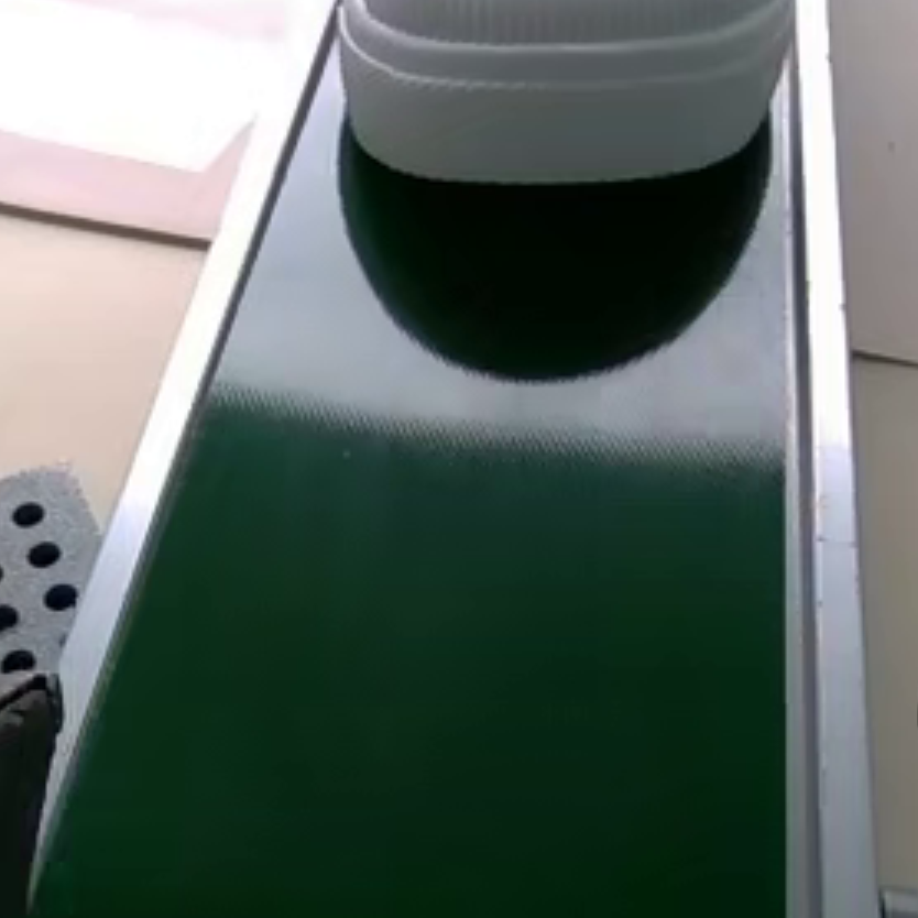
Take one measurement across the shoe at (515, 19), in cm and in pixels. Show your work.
True span ≈ 6.9 cm
Edge pixels: (341, 19), (790, 19)
Apparent span = 790 − 341 = 449 px
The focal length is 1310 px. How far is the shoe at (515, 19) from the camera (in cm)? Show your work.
Depth = focal length × true span ÷ apparent span = 1310 × 6.9 ÷ 449 = 20.1 cm
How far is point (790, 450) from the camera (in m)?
0.175
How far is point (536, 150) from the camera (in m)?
0.205
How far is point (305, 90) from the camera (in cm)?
23.5
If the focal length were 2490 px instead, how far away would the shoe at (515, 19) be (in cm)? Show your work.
Depth = focal length × true span ÷ apparent span = 2490 × 6.9 ÷ 449 = 38.3 cm
